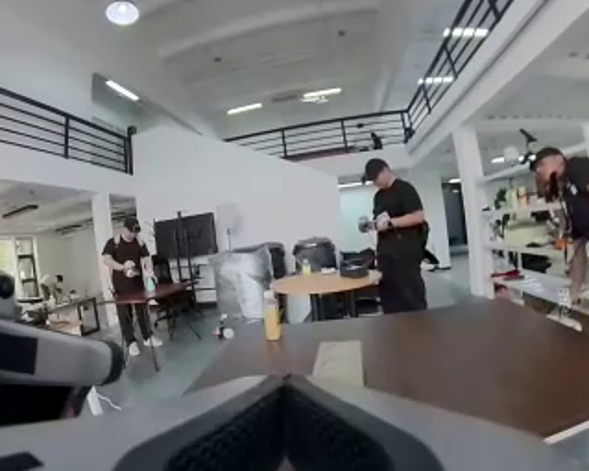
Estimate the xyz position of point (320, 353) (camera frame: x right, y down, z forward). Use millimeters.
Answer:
(71, 318, 714)

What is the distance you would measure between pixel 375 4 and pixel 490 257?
5.455m

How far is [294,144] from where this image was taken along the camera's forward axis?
6836 millimetres

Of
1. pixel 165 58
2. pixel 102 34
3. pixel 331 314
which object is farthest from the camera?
pixel 165 58

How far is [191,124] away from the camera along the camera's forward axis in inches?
300.32

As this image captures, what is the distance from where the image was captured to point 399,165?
18.930 feet

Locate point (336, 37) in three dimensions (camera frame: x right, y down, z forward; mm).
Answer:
(1023, -4675, 5831)

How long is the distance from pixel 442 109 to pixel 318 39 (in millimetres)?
3972

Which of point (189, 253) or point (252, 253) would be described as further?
point (189, 253)

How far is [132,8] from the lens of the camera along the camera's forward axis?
10.601ft

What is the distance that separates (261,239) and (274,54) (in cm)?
483.1

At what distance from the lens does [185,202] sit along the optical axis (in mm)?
4824

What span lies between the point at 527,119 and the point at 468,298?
2.971 m

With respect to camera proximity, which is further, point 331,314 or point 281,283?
point 331,314

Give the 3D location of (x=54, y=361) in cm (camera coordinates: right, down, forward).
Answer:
(-12.6, 6.5, 11.1)

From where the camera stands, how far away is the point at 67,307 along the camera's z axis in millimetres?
3481

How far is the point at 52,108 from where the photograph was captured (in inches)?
127.77

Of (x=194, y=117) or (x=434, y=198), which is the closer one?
(x=434, y=198)

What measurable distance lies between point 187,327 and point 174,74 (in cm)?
636.4

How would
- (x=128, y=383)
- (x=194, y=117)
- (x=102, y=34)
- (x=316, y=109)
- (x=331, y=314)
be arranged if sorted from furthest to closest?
(x=316, y=109) → (x=194, y=117) → (x=102, y=34) → (x=331, y=314) → (x=128, y=383)

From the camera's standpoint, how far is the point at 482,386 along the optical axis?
1.724 ft

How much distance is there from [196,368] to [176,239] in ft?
8.715

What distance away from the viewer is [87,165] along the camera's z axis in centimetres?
392.9
